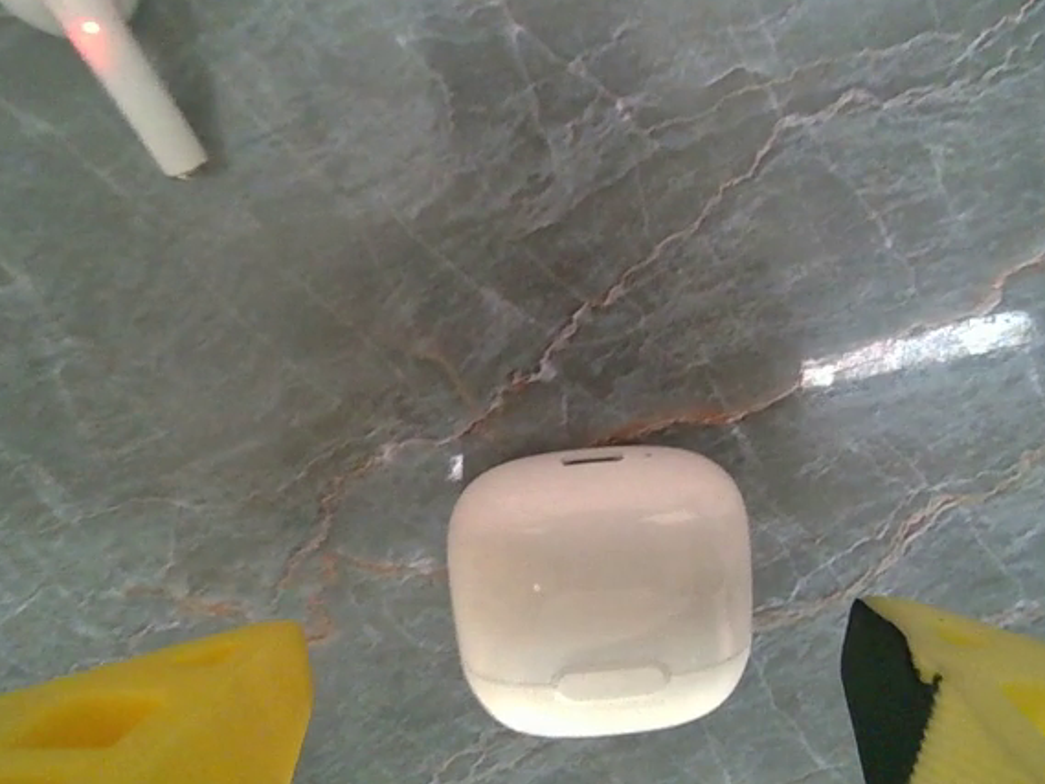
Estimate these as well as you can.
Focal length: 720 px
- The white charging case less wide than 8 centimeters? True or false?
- true
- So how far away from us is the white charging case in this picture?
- 10.0 centimeters
